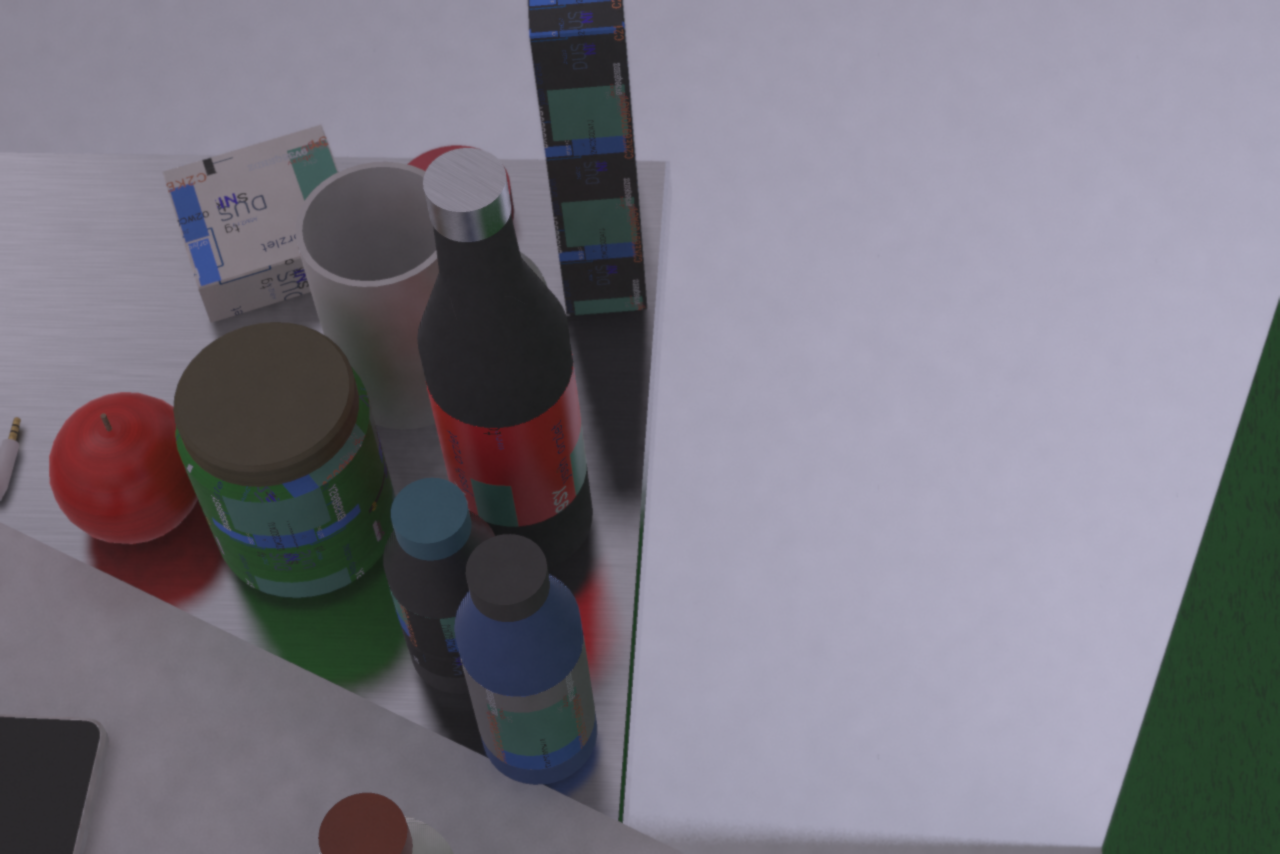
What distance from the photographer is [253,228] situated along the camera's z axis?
1.02 m

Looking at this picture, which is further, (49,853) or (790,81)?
(790,81)

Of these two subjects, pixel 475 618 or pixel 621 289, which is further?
pixel 621 289

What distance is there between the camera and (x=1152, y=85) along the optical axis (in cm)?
223.9

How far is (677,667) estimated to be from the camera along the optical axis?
189.0cm

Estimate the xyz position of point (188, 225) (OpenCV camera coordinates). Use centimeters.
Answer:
(-21.7, -9.7, 102.9)

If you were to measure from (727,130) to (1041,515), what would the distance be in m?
0.55

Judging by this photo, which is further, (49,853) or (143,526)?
(143,526)

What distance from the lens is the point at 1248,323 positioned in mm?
2064

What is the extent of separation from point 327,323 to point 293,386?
70mm

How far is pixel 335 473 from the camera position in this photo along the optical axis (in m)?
0.88

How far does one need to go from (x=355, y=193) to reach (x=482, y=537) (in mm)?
187

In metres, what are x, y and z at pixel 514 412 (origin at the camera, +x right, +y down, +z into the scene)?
(-0.049, -0.006, 0.841)

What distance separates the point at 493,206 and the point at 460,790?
26.1 centimetres

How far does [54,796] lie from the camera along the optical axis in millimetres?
886

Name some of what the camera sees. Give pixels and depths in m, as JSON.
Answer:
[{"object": "jar", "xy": [285, 458], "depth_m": 0.858}]

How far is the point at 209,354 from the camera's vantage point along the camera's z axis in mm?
889

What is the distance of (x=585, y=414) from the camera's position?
0.99m
